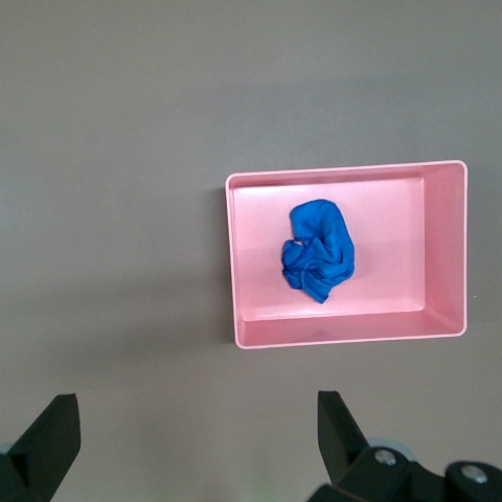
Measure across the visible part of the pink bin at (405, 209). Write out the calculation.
True size: about 33.2 cm
Edges: (231, 261), (465, 248)
Size in the image = sqrt((465 - 231)^2 + (261 - 248)^2) = 234 px
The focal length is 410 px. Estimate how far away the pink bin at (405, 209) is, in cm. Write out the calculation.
Distance = focal length * true size / size in the image = 410 * 33.2 / 234 = 58.2 cm
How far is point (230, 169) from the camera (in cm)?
63.2
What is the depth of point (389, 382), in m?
0.67
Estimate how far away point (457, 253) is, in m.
0.56
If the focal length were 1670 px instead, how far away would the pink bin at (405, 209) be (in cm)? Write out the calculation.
Distance = focal length * true size / size in the image = 1670 * 33.2 / 234 = 236.9 cm
